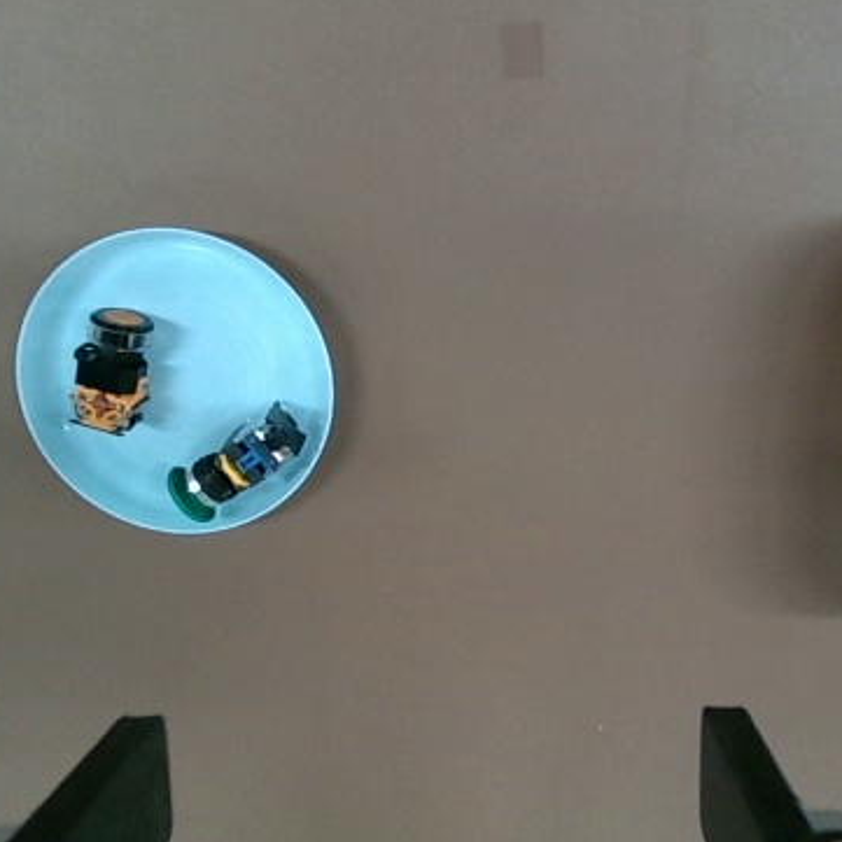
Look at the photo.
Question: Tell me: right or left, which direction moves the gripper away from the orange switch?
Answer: right

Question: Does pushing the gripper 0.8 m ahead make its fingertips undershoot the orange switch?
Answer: No.

